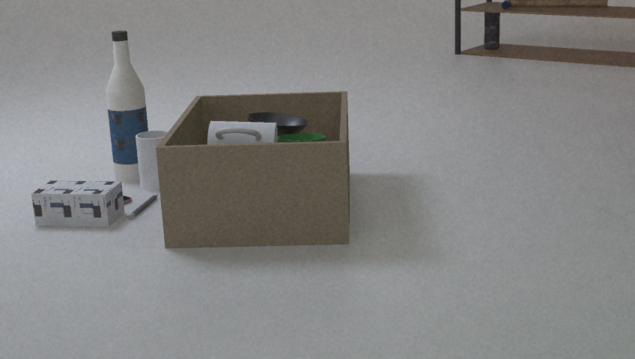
Prompt: What depth would a depth sensor at the camera report for pixel 158,140, in metres?
Response: 1.78m.

Prompt: What depth would a depth sensor at the camera report for the pen seen at 142,207, in metres?
Response: 1.69m.

Prompt: What depth would a depth sensor at the camera report for the bowl seen at 280,120, in metres?
Response: 1.75m.

Prompt: What depth would a depth sensor at the camera report for the box seen at 78,203, in metres?
Response: 1.61m.

Prompt: What depth would a depth sensor at the camera report for pixel 255,155, in metres?
Response: 1.45m.

